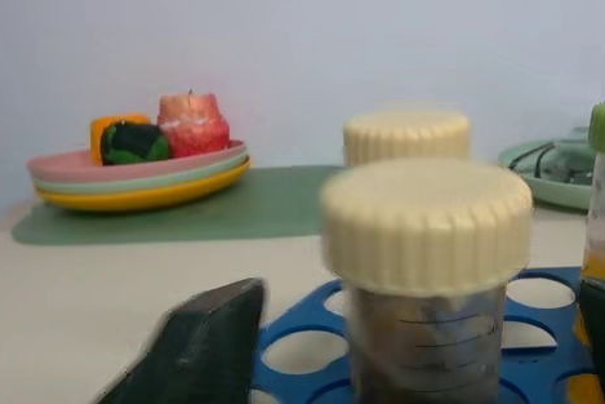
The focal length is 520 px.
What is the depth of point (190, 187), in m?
0.462
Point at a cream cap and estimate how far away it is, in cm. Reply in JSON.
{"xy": [413, 226], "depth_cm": 6.7}
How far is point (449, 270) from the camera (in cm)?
6.8
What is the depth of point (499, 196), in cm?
7.2
